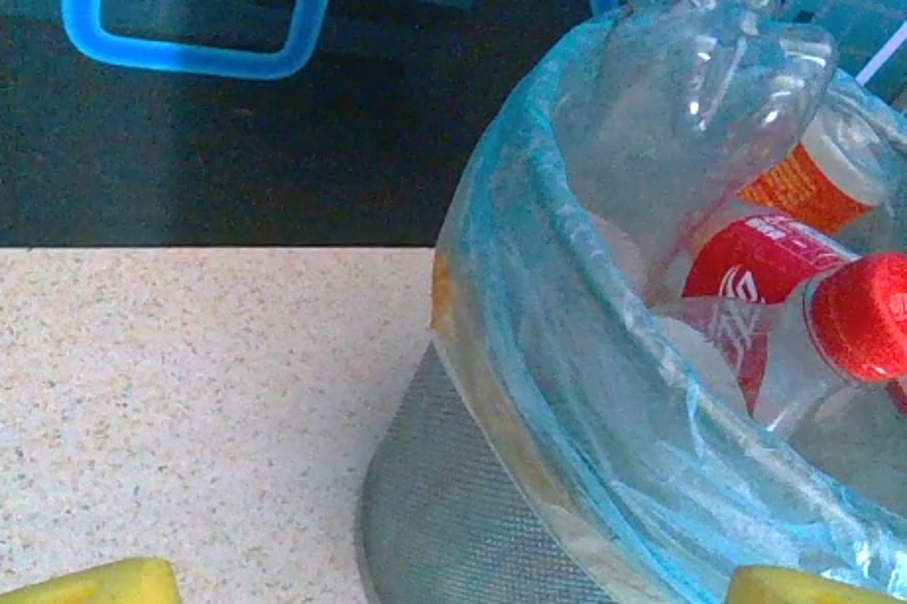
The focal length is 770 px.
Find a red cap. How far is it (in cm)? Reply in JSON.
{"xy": [878, 313], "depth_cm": 18.0}
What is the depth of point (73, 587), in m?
0.08
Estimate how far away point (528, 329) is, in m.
0.24
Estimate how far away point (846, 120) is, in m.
0.36
